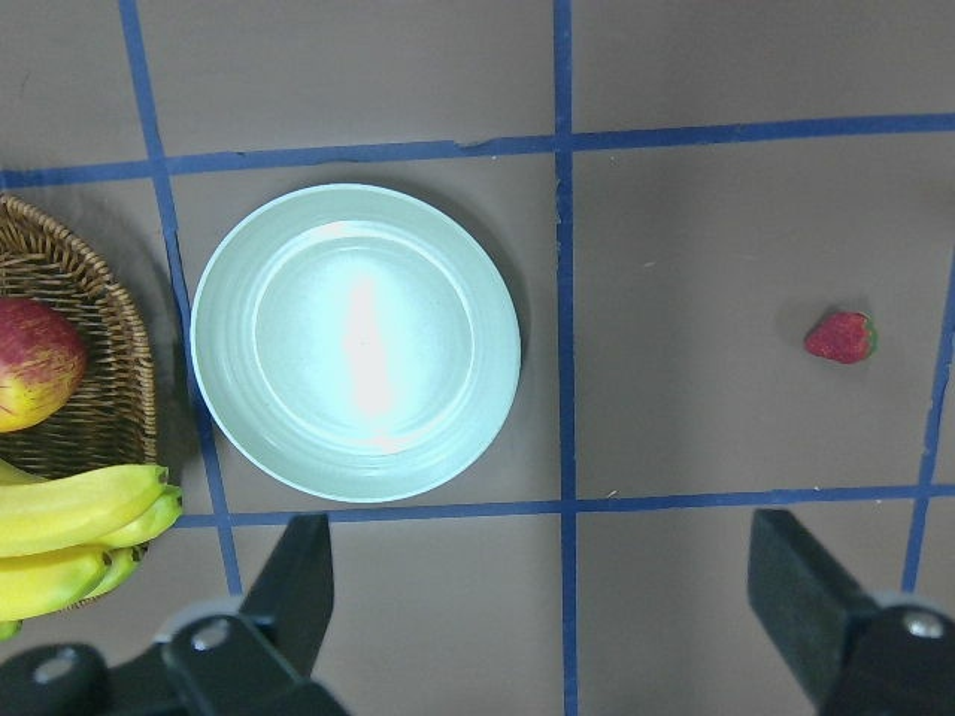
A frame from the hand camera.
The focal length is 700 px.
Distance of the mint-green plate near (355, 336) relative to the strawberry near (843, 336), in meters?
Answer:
They're about 0.291 m apart.
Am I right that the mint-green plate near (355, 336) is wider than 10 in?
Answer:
No
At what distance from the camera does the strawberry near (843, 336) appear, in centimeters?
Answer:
The camera is 41.0 cm from the strawberry near (843, 336).
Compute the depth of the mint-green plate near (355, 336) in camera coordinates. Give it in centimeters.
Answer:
I'd estimate 42.9 cm.
